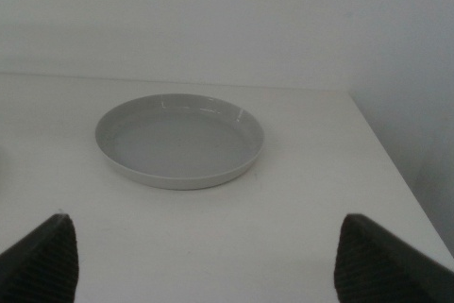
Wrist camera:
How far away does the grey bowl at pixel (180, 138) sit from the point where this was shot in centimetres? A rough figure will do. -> About 48 cm
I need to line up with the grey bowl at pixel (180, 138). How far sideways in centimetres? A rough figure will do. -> 1 cm left
